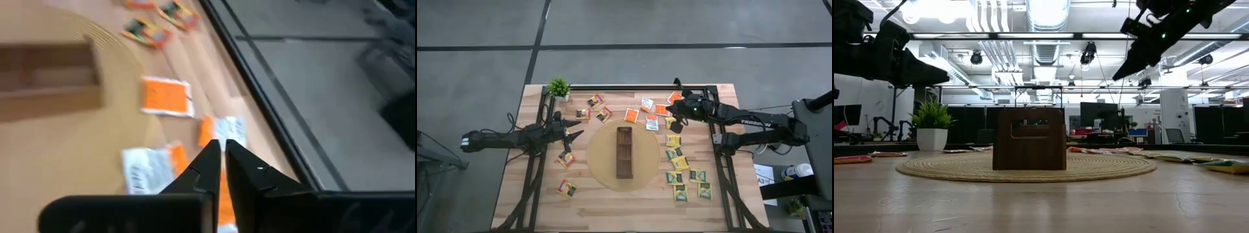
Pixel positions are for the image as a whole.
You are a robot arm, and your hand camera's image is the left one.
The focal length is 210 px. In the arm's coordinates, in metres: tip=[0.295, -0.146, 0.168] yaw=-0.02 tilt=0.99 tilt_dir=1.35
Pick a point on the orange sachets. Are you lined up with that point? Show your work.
Orange sachets: at (166, 97)
Going straight down, the gripper lands at: (171, 213)
Error right in the image ≈ -0.024 m
Error up in the image ≈ 0.171 m
Image right, in the arm's axes = (cos(yaw), sin(yaw)) = (cos(-0.02), sin(-0.02)) = (1.000, -0.020)
Image up, in the arm's axes = (-sin(yaw), cos(yaw)) = (0.020, 1.000)
Move = error right · image right + error up · image up = -0.024 · (1.000, -0.020) + 0.171 · (0.020, 1.000) = (-0.021, 0.171) m
Goal = tip + move = (0.295, -0.146) + (-0.021, 0.171) = (0.274, 0.025) m
Distance to move = √((-0.021)² + 0.171²) = 0.172 m
Lined up (within 0.02 m)? 0.172 ≥ 0.02, so no
